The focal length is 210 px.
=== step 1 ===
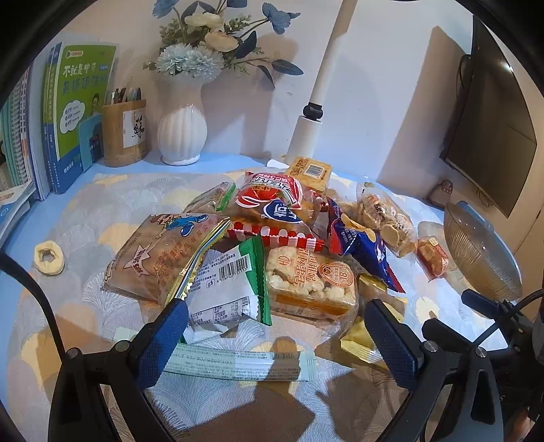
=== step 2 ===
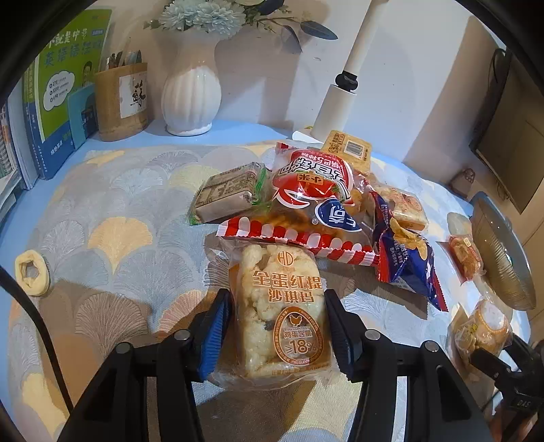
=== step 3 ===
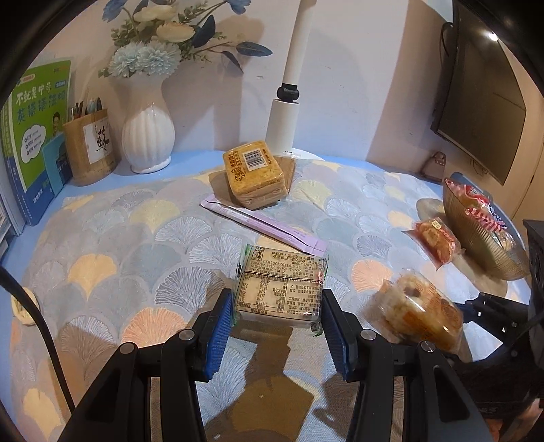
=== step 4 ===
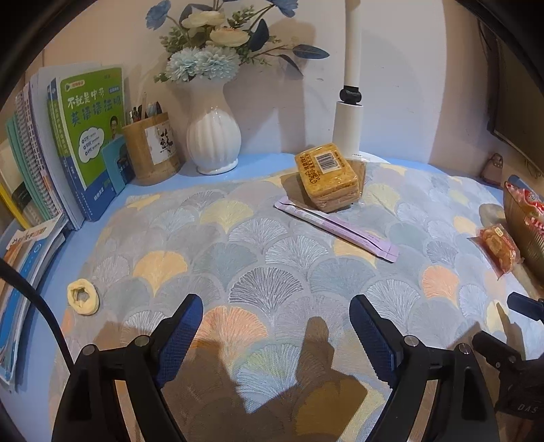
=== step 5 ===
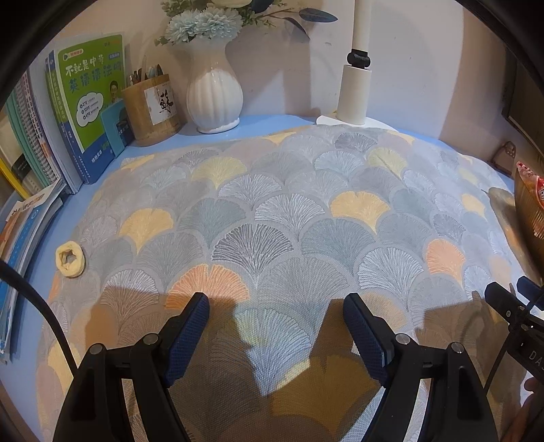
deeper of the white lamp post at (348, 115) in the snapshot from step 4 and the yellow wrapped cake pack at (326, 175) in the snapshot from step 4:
white lamp post
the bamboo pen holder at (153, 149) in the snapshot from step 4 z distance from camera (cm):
29.3
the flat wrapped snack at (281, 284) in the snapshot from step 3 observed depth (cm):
11.4
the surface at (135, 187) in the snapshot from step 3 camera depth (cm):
23.0
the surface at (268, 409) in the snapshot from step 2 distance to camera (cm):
8.8
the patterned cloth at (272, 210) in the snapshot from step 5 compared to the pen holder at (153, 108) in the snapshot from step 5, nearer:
patterned cloth
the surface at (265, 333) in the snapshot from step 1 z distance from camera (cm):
14.4
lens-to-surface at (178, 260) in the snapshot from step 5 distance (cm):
14.1
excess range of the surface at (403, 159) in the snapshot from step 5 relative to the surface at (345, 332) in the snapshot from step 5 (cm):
10.4
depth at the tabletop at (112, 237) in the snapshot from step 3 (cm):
16.6
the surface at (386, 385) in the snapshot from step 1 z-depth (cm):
12.1
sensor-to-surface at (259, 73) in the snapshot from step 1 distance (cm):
30.7
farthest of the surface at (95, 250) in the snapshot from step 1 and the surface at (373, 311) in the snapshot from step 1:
surface at (95, 250) in the snapshot from step 1
